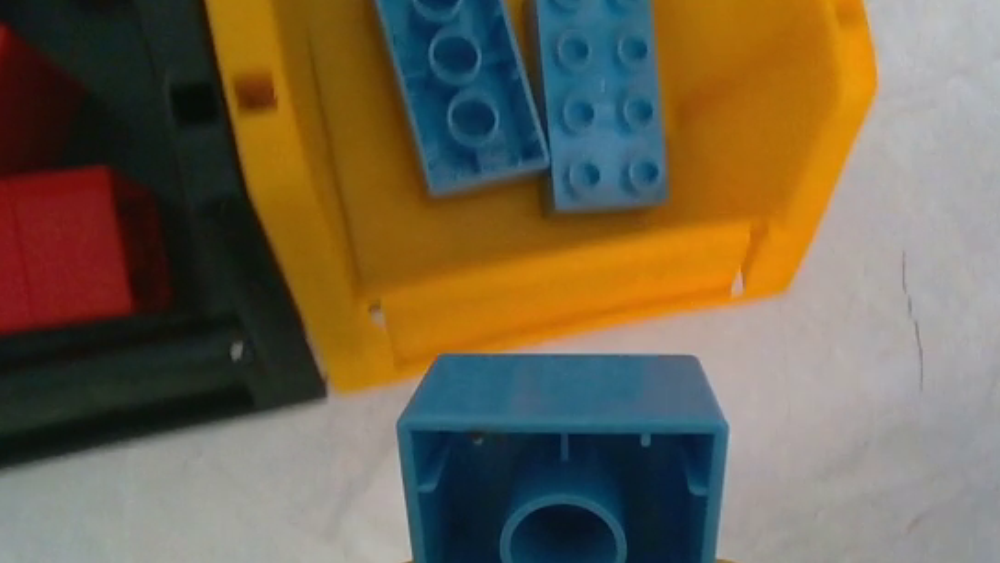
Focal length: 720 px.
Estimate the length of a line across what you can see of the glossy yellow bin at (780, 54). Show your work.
True size ≈ 12.1 cm
Opposite edges: (238, 146), (862, 12)
Size in the image = √((862 - 238)² + (146 - 12)²) = 638 px
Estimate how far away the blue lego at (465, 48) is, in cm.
17.6
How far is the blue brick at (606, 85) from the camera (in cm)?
18.9
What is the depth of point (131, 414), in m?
0.156
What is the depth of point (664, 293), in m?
0.181
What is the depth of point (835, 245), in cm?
22.9
